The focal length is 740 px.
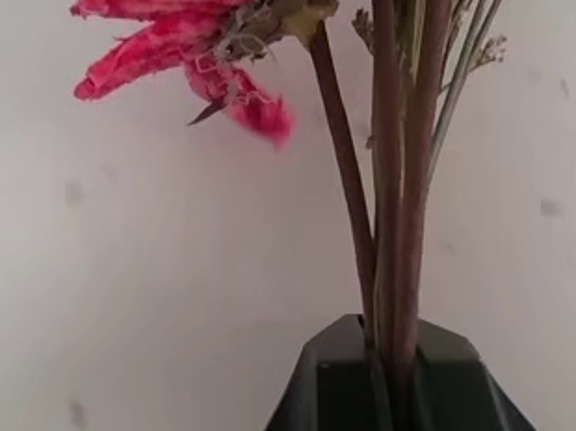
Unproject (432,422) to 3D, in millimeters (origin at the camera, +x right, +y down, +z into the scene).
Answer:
(14, 20, 70)

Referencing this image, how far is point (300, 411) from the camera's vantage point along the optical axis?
0.07 metres

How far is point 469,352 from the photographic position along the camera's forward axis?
8.0cm

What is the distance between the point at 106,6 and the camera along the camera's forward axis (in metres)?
0.10

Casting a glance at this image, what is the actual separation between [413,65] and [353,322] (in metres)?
0.03

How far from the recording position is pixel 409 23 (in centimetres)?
8.8

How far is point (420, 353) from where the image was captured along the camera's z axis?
0.08 m

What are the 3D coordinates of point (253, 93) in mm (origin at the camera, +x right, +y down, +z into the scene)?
(-6, -20, 126)

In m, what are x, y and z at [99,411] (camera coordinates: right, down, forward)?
(-0.032, 0.034, 0.123)

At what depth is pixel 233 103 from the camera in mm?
129

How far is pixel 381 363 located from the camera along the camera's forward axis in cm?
8.1

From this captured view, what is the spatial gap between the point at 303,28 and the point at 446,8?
0.02 meters

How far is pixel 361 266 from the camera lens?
90 millimetres

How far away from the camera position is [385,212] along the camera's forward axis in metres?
0.08
